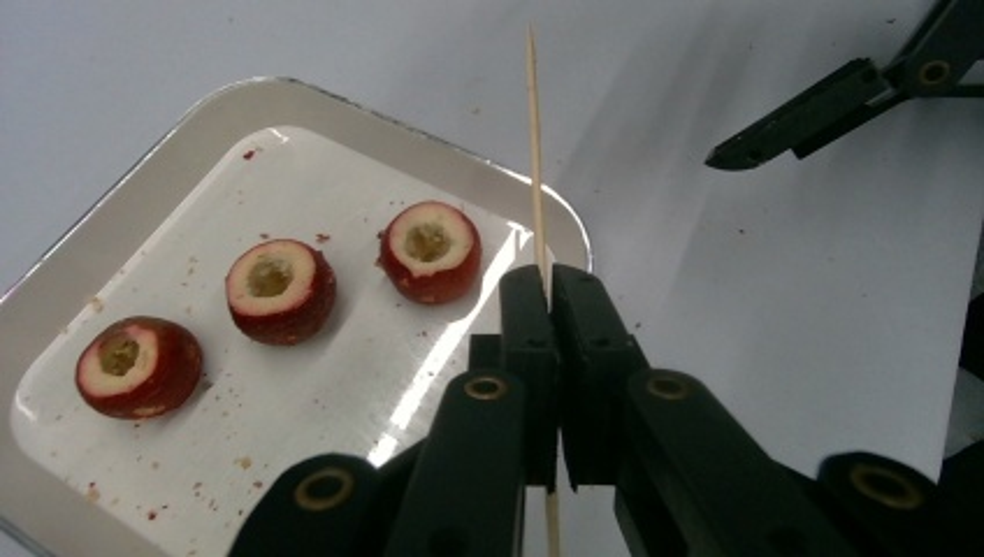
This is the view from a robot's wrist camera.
**In a per-half count of items, which half's total, left or right, does the fruit seen at (281,275) add to?**
left

**Cutting the print down the middle and keeping only the right piece, would you still have most of the fruit seen at (281,275)?**
no

**If this photo were printed and then turned round through a half circle, which side would the white tray seen at (281,163) be on, right or left?**
right

**Which half of a mirrored copy of this photo contains the part of the white tray seen at (281,163), left or right?**
right

